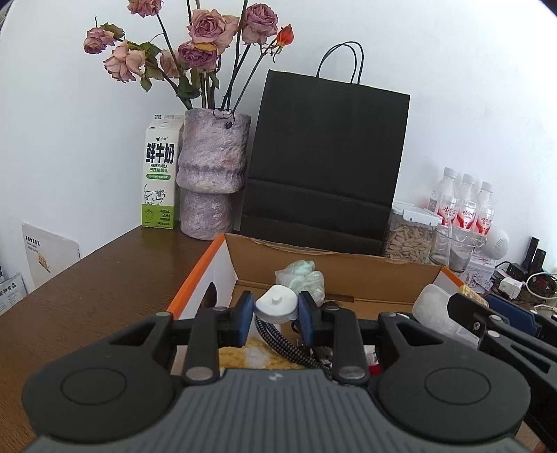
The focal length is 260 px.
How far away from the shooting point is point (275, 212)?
0.454m

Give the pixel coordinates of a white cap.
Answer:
[276, 307]

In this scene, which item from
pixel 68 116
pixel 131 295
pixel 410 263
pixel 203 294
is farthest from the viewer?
pixel 68 116

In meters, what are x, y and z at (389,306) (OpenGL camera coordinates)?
(0.166, -0.107, -0.346)

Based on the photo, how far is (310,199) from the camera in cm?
44.0

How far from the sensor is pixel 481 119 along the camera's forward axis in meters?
0.437

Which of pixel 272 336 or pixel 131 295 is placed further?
pixel 131 295

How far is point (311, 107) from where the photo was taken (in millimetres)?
401

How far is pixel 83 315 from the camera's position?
224mm

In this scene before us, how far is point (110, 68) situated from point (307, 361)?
460 mm

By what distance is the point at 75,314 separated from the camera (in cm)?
22.1

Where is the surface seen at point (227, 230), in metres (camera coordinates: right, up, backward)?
(-0.096, 0.006, -0.508)

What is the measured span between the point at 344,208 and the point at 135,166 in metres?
0.507

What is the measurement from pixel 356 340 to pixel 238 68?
42.7cm

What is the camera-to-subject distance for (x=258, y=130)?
0.418m

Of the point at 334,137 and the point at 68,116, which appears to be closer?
the point at 334,137

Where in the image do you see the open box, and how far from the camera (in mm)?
[352,265], 335 mm

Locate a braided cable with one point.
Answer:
(279,343)

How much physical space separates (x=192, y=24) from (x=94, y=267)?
392mm

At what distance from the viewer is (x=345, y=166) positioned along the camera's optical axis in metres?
0.417
